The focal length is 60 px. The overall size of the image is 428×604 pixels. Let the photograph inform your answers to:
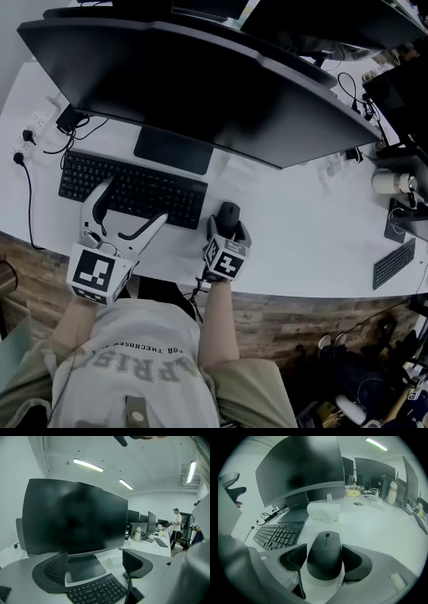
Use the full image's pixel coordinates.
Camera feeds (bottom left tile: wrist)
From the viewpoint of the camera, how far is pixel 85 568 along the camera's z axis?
0.25 meters

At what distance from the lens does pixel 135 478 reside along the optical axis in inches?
115.55

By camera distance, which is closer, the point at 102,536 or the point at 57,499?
the point at 57,499

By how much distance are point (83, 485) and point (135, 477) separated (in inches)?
160.67

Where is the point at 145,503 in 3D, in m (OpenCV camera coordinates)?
(2.836, -1.169, 3.579)

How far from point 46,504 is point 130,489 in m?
5.27

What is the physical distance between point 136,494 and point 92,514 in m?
4.93

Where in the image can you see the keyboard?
(97, 594)

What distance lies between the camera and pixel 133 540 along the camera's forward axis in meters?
0.81

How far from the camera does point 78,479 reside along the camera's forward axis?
2.72m

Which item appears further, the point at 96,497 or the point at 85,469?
the point at 85,469

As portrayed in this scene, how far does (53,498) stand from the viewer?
156 millimetres

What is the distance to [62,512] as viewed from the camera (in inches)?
7.06

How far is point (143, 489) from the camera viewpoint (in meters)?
3.62

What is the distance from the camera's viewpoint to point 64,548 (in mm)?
186

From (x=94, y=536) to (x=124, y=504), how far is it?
0.876 feet

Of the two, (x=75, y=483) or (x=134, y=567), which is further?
(x=75, y=483)

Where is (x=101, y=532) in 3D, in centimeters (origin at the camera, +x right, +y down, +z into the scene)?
(-1.7, 6.4, 27.9)
